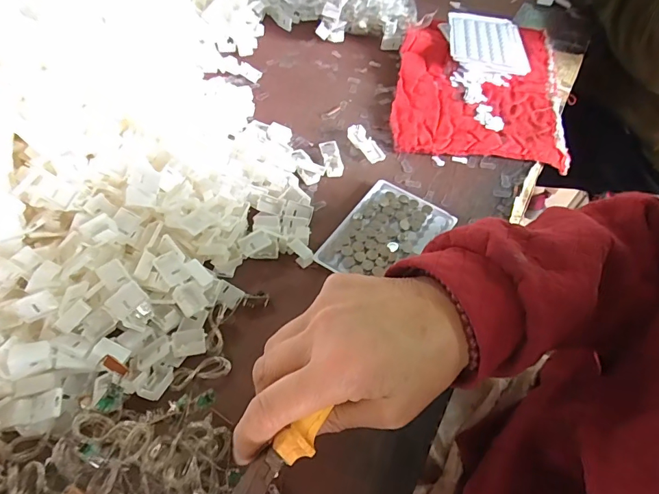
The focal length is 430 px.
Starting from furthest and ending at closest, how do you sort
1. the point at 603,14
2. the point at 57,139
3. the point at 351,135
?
the point at 603,14 > the point at 351,135 > the point at 57,139

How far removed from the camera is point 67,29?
16.89 inches

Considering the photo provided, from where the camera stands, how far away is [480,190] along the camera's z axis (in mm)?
477

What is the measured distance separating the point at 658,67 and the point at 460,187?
1.286ft

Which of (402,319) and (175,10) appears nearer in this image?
(402,319)

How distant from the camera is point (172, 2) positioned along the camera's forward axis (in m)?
0.584

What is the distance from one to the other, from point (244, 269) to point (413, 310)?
8.58 inches

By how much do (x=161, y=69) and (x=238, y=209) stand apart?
0.741 ft

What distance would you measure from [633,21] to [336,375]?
729 millimetres

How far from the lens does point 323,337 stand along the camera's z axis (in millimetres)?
209

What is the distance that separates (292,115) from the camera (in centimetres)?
53.7

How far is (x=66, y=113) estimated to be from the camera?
0.368 m

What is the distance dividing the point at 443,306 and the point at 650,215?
173 mm

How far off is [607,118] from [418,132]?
0.407 metres

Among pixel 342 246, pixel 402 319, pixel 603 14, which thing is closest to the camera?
pixel 402 319

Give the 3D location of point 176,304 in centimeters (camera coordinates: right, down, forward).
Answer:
(-12.5, 4.7, 35.0)

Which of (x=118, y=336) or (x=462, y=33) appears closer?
(x=118, y=336)

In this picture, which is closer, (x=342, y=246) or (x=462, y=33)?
(x=342, y=246)

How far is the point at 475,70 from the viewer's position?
1.876ft

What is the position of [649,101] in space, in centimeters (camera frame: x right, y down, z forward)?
(49.4, -22.5, 66.5)

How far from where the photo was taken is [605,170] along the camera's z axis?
0.779 meters

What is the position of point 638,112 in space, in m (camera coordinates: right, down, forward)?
(0.490, -0.214, 0.683)

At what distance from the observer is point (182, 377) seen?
34.3 cm
